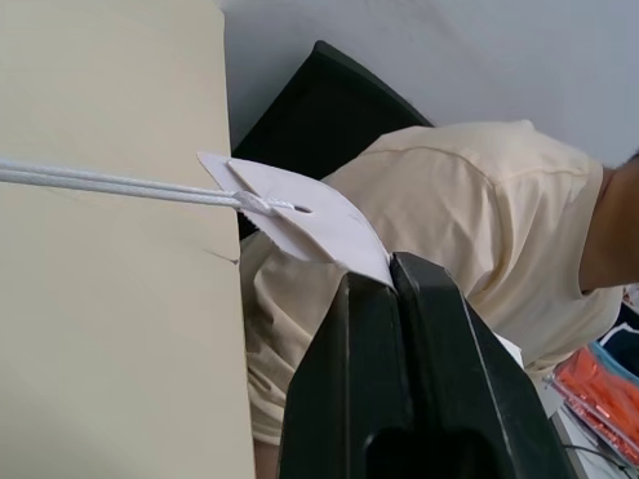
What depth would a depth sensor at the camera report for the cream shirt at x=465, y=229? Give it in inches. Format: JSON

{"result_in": 16.3}

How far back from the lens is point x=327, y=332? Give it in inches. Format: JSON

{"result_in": 2.9}

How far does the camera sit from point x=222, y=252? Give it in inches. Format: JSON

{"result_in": 16.6}

